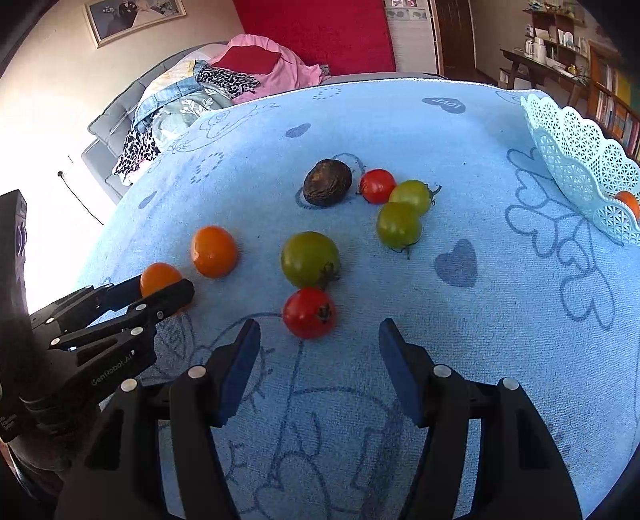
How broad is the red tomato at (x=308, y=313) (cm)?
2.8 cm.
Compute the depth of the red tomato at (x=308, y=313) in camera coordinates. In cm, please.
12.3 cm.
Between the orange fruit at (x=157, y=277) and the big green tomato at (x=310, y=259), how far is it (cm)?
11.3 cm.
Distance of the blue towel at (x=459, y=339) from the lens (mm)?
114 mm.
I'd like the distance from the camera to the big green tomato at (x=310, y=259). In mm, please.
137 mm.
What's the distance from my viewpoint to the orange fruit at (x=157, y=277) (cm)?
15.1 cm.
